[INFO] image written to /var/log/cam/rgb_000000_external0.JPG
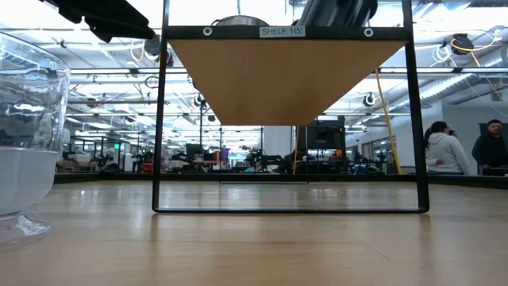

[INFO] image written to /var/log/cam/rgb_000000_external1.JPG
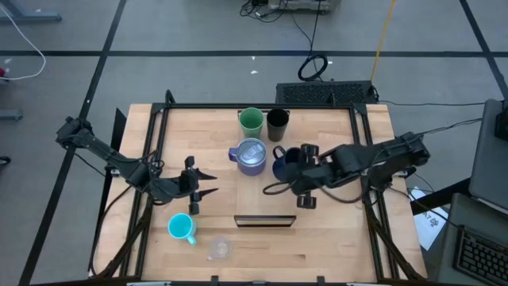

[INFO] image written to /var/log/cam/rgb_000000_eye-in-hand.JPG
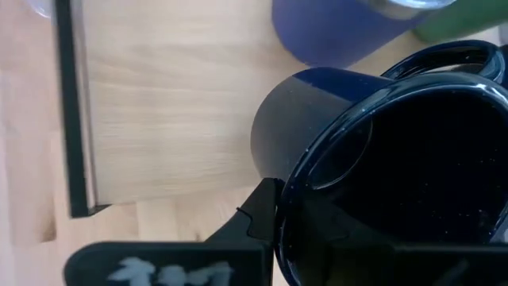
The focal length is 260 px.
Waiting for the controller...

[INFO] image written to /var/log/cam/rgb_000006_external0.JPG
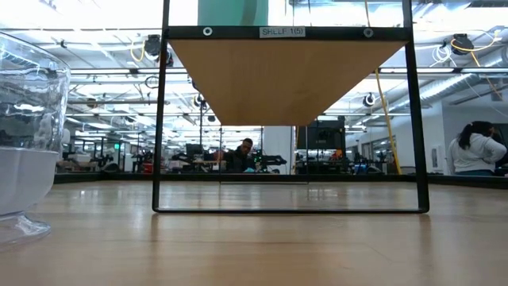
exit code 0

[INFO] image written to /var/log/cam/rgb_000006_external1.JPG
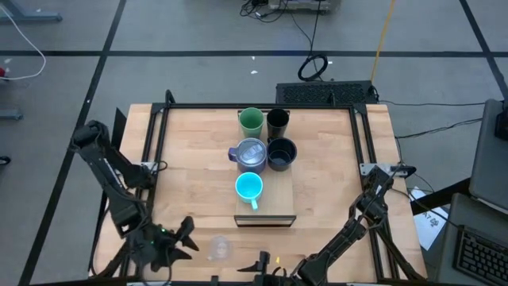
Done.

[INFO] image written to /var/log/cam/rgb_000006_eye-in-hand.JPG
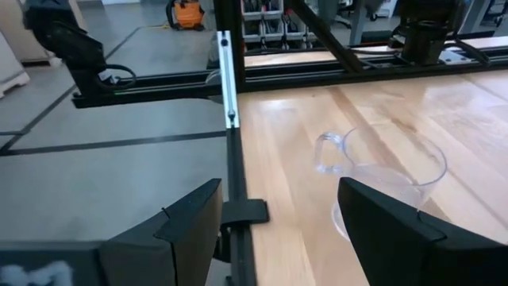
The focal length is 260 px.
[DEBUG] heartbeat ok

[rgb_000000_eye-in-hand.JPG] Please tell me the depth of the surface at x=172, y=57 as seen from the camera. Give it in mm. 211 mm
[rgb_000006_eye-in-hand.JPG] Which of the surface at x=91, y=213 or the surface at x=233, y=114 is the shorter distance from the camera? the surface at x=233, y=114
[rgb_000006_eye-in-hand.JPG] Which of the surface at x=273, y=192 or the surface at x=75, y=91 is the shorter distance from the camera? the surface at x=273, y=192
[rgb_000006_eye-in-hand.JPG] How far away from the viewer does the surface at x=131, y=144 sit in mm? 1782 mm
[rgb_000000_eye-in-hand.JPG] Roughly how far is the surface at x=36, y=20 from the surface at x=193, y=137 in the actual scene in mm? 297 mm
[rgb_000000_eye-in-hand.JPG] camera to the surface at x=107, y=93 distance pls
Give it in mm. 199 mm
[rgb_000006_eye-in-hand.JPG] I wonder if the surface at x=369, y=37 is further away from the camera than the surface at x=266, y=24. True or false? true
